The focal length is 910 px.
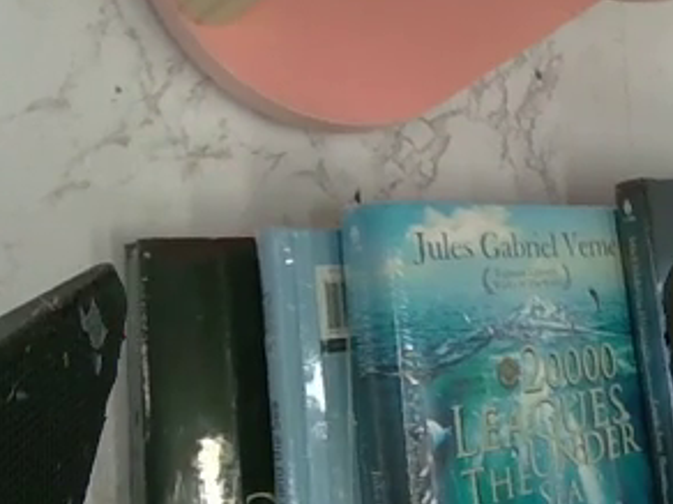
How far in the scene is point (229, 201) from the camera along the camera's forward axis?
0.378 meters

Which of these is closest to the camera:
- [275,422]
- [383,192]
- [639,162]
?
[275,422]

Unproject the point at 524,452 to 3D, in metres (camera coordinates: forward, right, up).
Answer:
(0.356, 0.073, -0.077)

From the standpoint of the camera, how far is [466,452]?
0.339 m

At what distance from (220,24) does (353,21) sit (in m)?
0.063

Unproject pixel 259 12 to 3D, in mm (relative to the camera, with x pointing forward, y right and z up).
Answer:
(363, -31, 98)

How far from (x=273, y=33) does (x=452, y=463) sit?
182 mm

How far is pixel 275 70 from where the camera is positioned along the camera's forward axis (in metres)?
0.363

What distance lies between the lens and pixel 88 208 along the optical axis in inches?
13.85

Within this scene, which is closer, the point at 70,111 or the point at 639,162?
the point at 70,111

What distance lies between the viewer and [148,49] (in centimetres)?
37.0

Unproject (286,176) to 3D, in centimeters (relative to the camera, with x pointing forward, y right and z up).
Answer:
(39.2, -2.1, 3.3)

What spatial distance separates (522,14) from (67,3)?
21.1cm

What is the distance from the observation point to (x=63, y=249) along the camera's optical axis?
346mm

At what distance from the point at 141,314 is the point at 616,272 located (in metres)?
0.209

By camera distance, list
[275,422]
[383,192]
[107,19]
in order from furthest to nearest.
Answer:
[383,192] > [107,19] > [275,422]

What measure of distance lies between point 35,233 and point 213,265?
6.6cm

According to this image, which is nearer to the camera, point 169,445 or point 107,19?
point 169,445

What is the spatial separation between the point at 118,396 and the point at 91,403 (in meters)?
0.215

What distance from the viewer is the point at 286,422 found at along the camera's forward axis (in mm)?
336

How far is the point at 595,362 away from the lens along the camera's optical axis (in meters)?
0.389

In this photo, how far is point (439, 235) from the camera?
0.347 metres
